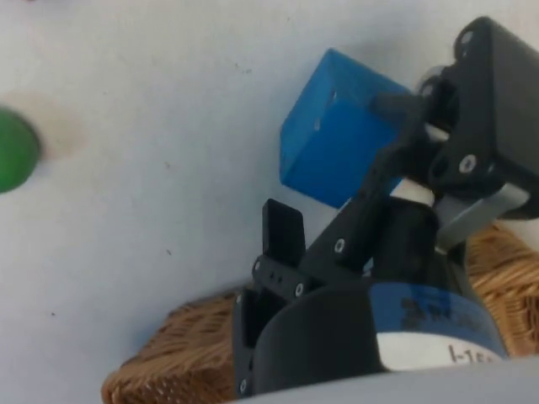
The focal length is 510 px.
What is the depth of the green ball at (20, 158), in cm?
27.3
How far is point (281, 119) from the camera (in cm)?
26.7
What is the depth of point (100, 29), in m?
0.239
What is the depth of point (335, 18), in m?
0.233
